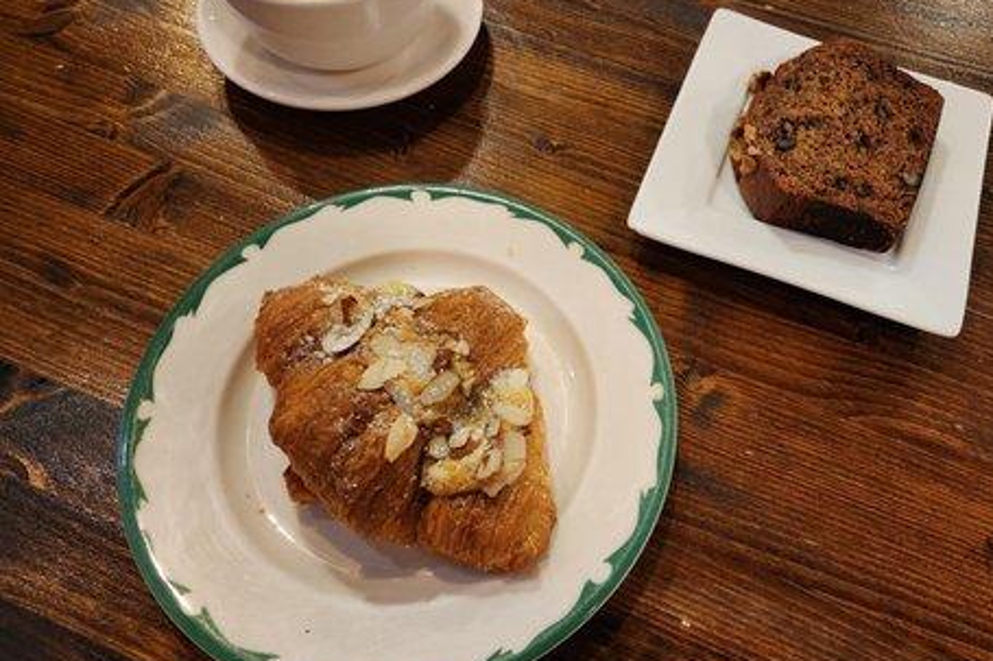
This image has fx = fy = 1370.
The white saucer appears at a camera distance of 68.2 cm.
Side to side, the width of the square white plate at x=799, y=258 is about 15.6 cm.
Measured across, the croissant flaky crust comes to 10.9 cm.
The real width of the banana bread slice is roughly 10.2 cm.
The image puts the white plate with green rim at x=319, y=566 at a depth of 55.7 cm.
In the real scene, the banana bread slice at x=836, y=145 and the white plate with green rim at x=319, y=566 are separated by 31.3 cm, point to point.
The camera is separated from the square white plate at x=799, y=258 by 63.6 cm.
